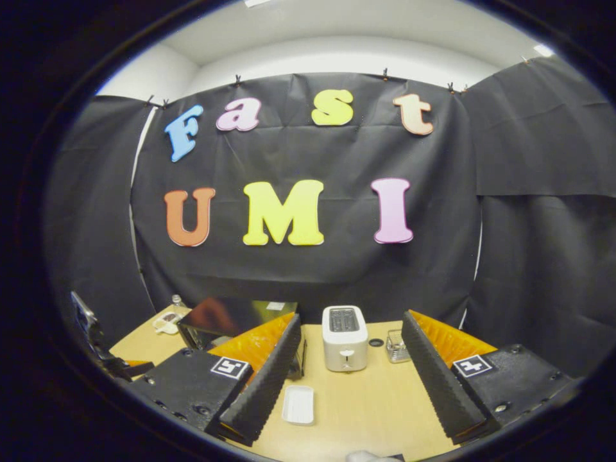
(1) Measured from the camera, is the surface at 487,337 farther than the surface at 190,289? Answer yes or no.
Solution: No.
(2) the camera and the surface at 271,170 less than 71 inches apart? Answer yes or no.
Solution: Yes.
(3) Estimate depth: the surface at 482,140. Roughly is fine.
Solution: 24 inches.
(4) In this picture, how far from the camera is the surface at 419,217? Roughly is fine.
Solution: 31 inches.
